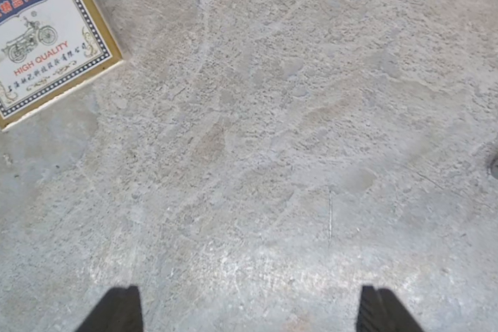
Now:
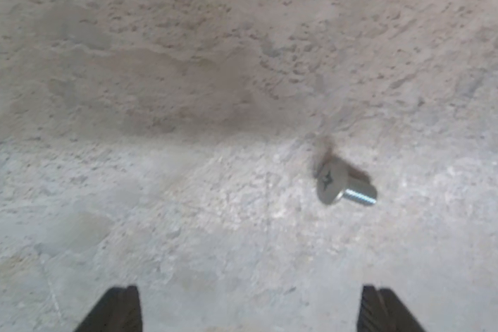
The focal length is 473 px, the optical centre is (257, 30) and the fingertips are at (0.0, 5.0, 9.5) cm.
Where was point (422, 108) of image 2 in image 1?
out of view
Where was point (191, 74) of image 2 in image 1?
[436, 99]
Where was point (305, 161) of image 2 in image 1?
[484, 157]
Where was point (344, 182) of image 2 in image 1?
out of view
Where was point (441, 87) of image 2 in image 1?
out of view
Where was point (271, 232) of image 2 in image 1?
[459, 197]
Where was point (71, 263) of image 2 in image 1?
[346, 200]
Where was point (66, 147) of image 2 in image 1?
[362, 129]
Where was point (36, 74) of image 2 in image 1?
[358, 85]
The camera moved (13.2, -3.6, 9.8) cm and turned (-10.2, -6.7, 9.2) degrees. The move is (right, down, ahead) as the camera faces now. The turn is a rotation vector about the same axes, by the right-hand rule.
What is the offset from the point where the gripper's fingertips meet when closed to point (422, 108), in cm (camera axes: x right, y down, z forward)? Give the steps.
In image 1: out of view, so can't triangulate
Depth ~ 12.3 cm
Right of the camera = (x - centre x) * depth / focal length = (422 - 257) * 12.3 / 473 = 4.3 cm
Down from the camera = (y - centre y) * depth / focal length = (108 - 30) * 12.3 / 473 = 2.0 cm
From the fingertips = (right, down, depth) - fingertips = (4.3, 2.0, 12.3) - (0.0, 5.0, 9.5) = (4.3, -3.0, 2.8) cm
Between the fingers? no
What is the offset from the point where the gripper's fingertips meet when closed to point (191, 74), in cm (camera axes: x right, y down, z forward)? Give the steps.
In image 1: (436, 99)
Lens distortion: small
Without the rotation = (436, 99) rotated by (10.2, 6.7, -9.2) degrees = (504, -19)
Parallax in x = 504 - 191 = 313 px
Pixels from centre = 504 - 257 = 247 px
Depth = (focal length * move right - pixels from centre * move ahead) / parallax = (473 * 13.2 - 247 * 9.8) / 313 = (6243.6 - 2420.6) / 313 = 3823 / 313 = 12.2 cm
Right of the camera = (x - centre x) * depth / focal length = (191 - 257) * 12.2 / 473 = -1.7 cm
Down from the camera = (y - centre y) * depth / focal length = (74 - 30) * 12.2 / 473 = 1.1 cm
From the fingertips = (right, down, depth) - fingertips = (-1.7, 1.1, 12.2) - (0.0, 5.0, 9.5) = (-1.7, -3.9, 2.7) cm
Between the fingers? no
